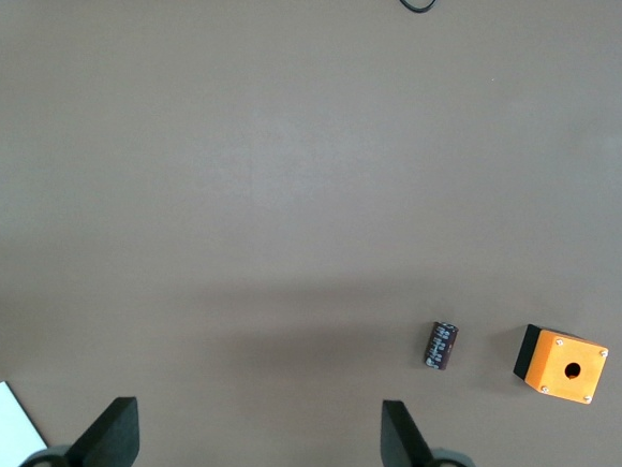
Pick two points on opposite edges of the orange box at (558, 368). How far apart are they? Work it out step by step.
Actual size ≈ 8.1 cm
Opposite edges: (550, 394), (569, 335)
Size in pixels = √((569 − 550)² + (394 − 335)²) = 62 px
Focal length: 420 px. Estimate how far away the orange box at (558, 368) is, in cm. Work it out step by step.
Depth = focal length × actual size ÷ size in pixels = 420 × 8.1 ÷ 62 = 54.9 cm
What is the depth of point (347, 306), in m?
0.59
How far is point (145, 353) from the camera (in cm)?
60.2
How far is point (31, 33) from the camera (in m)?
0.56
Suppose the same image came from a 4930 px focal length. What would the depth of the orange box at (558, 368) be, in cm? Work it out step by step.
Depth = focal length × actual size ÷ size in pixels = 4930 × 8.1 ÷ 62 = 644.1 cm
